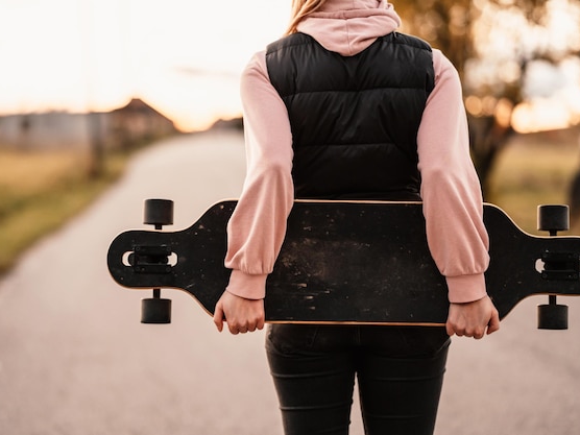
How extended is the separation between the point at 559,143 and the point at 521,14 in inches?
373

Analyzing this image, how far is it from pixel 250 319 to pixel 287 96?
0.59m

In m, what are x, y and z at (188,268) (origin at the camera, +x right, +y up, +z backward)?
(-0.28, -0.14, -1.96)

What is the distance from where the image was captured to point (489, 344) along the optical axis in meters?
6.32

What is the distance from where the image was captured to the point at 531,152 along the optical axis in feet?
89.6

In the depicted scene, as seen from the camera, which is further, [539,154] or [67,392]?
[539,154]

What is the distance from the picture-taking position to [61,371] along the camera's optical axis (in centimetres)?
563

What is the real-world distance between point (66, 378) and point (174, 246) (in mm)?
3934

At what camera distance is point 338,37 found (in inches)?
73.6

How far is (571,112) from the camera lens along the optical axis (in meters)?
16.0

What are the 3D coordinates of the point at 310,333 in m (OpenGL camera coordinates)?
(0.05, -0.31, -1.90)

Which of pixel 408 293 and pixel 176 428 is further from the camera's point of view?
pixel 176 428

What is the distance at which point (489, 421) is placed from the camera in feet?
14.7

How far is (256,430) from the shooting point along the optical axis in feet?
14.6

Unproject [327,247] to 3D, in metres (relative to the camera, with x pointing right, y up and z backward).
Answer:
(0.10, -0.08, -1.93)

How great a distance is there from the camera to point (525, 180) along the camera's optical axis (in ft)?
74.0

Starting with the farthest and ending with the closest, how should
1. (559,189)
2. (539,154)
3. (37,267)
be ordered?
(539,154) → (559,189) → (37,267)

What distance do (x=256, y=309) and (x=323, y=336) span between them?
208 mm

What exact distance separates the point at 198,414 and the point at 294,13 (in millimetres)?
3353

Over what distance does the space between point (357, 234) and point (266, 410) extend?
10.4ft

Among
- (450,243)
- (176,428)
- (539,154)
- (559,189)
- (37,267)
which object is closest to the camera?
(450,243)

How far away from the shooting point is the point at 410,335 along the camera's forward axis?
191 centimetres

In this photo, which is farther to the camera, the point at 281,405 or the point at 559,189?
the point at 559,189
